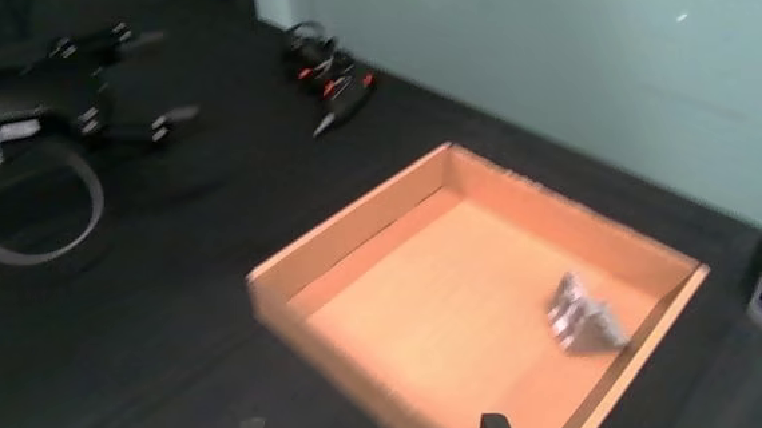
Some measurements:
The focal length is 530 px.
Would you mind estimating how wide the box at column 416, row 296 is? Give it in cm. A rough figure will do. approx. 20 cm
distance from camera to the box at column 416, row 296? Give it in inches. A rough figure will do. approx. 14 in
